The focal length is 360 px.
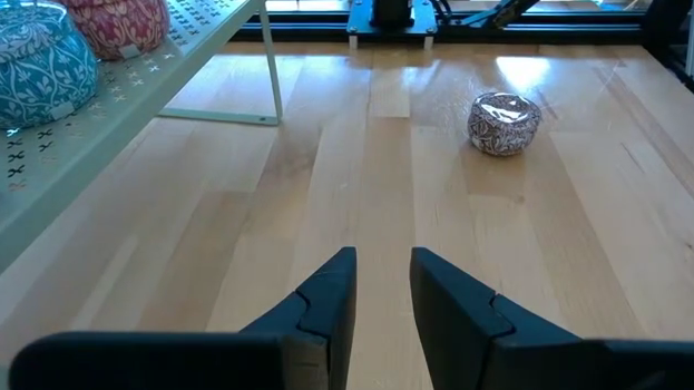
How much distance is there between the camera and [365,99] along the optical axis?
16.60 inches

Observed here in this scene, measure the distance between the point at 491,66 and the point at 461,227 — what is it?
28.2 cm

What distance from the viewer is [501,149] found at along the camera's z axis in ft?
1.09

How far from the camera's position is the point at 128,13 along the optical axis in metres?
0.19

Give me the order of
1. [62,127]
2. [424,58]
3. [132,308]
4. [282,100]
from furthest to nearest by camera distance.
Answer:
[424,58]
[282,100]
[132,308]
[62,127]

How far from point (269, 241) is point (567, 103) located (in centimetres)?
36.2

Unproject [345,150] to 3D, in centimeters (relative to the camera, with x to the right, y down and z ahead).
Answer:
(-0.1, -4.3, 35.8)

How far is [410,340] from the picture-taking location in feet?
0.74

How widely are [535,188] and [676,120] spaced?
0.677ft

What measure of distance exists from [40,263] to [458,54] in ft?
1.68

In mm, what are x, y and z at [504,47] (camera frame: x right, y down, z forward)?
(221, -207, 505)

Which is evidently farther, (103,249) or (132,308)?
(103,249)

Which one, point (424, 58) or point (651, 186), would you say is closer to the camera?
point (651, 186)

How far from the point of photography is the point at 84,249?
28.4cm

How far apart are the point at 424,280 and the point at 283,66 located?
45.4cm

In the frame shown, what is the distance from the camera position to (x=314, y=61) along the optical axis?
49.1 centimetres

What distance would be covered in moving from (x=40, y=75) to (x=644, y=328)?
0.35m

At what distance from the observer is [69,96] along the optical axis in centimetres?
16.2

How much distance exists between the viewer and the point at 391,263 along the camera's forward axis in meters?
0.27

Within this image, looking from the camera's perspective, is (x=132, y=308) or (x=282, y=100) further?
(x=282, y=100)

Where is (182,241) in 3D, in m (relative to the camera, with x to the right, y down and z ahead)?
(-0.131, 0.037, 0.286)

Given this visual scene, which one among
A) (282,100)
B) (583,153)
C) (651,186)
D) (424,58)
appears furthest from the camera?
(424,58)

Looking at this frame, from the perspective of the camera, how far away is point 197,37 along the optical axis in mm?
228
